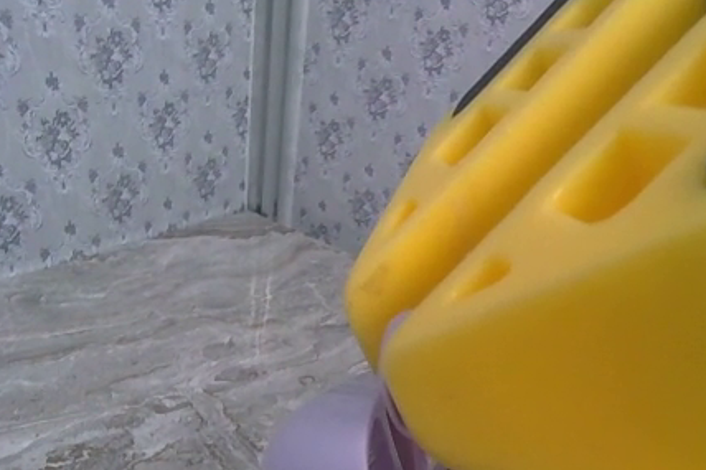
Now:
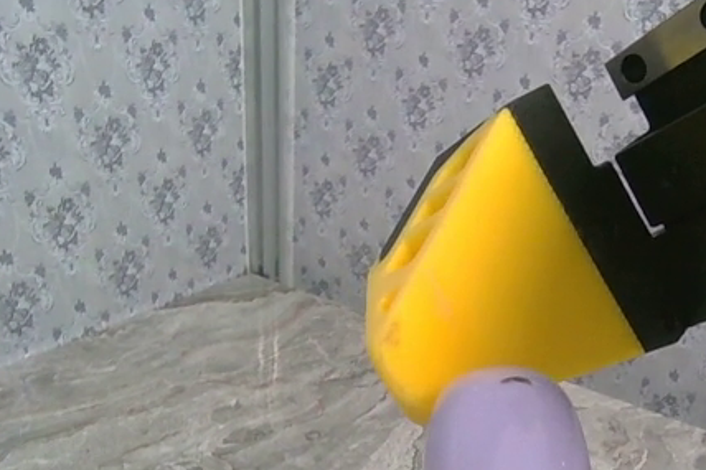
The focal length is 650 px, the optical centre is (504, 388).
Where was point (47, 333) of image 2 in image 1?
[34, 253]
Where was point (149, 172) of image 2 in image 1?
[150, 93]
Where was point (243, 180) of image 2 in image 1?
[247, 112]
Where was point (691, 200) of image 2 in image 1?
moved
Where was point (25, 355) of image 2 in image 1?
[10, 273]
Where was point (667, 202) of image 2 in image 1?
moved
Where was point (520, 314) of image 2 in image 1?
moved
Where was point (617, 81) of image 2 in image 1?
moved
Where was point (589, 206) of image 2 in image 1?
moved
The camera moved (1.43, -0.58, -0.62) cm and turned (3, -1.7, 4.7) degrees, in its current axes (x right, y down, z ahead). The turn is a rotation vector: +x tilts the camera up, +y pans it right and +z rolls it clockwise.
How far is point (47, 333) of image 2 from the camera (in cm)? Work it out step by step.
In image 1: (34, 253)
Lens distortion: too large to triangulate
Depth: about 60.3 cm
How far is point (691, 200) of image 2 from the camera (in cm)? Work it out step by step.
In image 1: it moved, so can't triangulate
Depth: about 13.7 cm
